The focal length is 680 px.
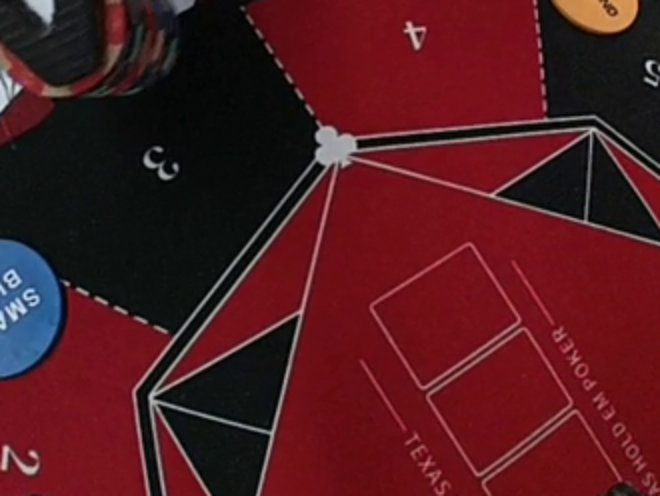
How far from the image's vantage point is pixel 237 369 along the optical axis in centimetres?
22.5

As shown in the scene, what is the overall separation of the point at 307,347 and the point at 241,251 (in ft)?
0.132

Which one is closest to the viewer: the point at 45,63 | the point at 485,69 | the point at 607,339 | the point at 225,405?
the point at 45,63

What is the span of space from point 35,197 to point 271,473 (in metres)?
0.127

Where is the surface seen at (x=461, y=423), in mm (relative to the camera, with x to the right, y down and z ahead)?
(45, 61, 230)

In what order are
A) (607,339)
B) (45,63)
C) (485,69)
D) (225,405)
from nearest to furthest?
(45,63) < (225,405) < (607,339) < (485,69)

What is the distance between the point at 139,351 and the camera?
0.222 metres

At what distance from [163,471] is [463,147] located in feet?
0.526

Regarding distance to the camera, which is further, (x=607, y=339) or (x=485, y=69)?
(x=485, y=69)

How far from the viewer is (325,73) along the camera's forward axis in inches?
10.12

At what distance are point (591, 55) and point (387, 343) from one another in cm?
15.7

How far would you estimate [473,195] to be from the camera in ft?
0.827

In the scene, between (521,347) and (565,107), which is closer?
(521,347)

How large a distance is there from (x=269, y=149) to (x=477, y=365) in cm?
10.8

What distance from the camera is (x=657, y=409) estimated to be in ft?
0.788

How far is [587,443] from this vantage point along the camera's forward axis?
0.234 meters

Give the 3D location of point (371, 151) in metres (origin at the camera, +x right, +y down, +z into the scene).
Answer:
(0.015, -0.036, 0.251)

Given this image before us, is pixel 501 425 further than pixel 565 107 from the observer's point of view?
No

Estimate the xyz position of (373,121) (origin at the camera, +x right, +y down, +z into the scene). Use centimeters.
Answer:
(1.6, -4.8, 25.4)

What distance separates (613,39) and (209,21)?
17.9cm

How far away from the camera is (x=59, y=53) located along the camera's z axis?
0.511 feet

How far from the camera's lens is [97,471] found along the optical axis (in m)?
0.210

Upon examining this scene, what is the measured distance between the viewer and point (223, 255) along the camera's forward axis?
23.4 centimetres
